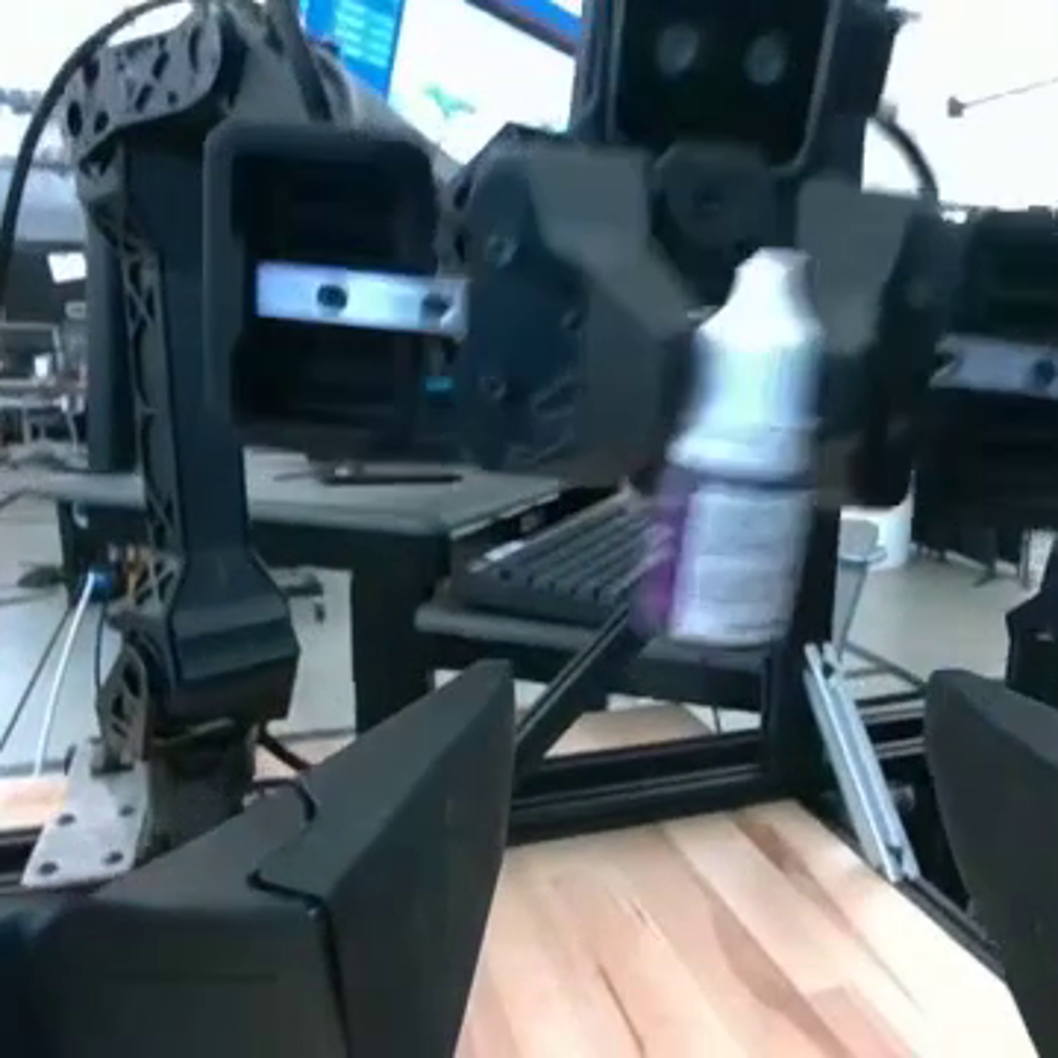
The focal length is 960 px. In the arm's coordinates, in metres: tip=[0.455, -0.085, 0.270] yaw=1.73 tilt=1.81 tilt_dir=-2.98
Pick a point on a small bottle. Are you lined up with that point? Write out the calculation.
Small bottle: at (739, 442)
Going straight down, the gripper lands at: (725, 703)
Offset right in the picture: about 0.002 m
Offset up in the picture: about 0.004 m
Picture right, in the arm's axes = (cos(yaw), sin(yaw)) = (cos(1.73), sin(1.73)) = (-0.159, 0.987)
Picture up, in the arm's axes = (-sin(yaw), cos(yaw)) = (-0.987, -0.159)
Move = offset right * picture right + offset up * picture up = 0.002 * (-0.159, 0.987) + 0.004 * (-0.987, -0.159) = (-0.004, 0.001) m
Goal = tip + move = (0.455, -0.085) + (-0.004, 0.001) = (0.451, -0.084) m
Length of the move = sqrt((-0.004)^2 + 0.001^2) = 0.004 m
Lined up (within 0.02 m)? 0.004 < 0.02, so yes
